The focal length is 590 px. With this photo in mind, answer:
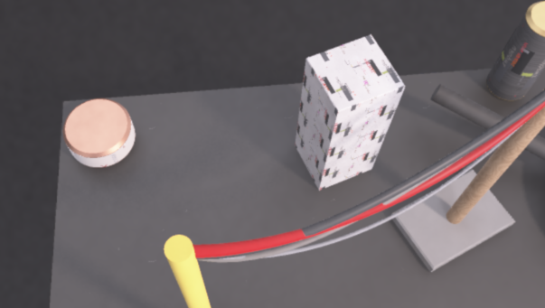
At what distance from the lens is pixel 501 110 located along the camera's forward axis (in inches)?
30.79

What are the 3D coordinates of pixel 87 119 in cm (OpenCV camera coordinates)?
(-23.0, -4.3, 72.0)

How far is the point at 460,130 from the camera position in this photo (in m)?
0.767

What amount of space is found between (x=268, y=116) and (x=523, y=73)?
0.312m

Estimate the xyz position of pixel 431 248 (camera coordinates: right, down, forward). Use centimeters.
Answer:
(17.9, 10.7, 67.6)

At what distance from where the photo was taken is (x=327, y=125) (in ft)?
1.978

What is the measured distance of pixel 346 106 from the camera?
1.851ft

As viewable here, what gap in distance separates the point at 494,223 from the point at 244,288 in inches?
11.69

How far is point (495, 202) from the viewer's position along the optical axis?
70.5 centimetres

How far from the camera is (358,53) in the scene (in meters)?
0.593

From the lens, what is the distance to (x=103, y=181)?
28.34 inches

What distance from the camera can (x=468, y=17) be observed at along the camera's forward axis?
1.899m

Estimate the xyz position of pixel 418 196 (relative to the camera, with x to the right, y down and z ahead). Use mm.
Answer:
(176, 51, 722)

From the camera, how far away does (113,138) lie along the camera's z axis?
70.8 centimetres
